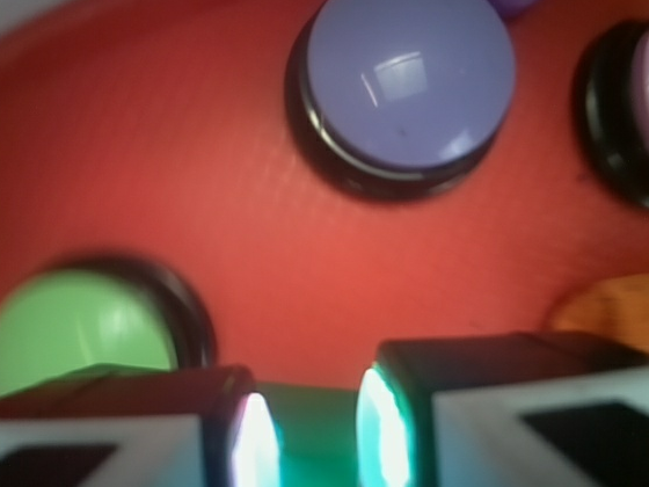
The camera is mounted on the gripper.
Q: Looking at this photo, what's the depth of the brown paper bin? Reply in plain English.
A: I can't spot any brown paper bin.
Q: Please report the distance between the lens and the green button. Reply in plain English.
A: Maybe 12.8 cm.
Q: Locate a green strip with one point.
A: <306, 449>
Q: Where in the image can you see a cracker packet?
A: No cracker packet in view, so I can't say.
Q: What's the depth of the purple button at <410, 73> in this frame? Reply in plain English.
A: Close to 12.7 cm.
